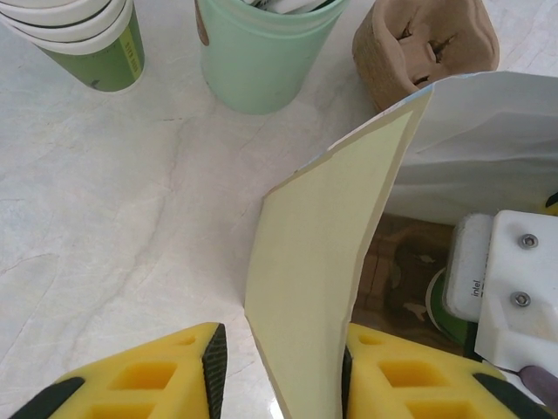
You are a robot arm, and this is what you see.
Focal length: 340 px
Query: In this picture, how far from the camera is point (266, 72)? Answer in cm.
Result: 26 centimeters.
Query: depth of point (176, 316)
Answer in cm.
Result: 32 centimeters.
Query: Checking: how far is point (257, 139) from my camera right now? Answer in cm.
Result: 34 centimeters.
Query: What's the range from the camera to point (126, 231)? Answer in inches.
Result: 12 inches.
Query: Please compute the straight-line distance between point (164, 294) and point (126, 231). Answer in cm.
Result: 7 centimeters.
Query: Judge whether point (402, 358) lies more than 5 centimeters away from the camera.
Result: Yes.
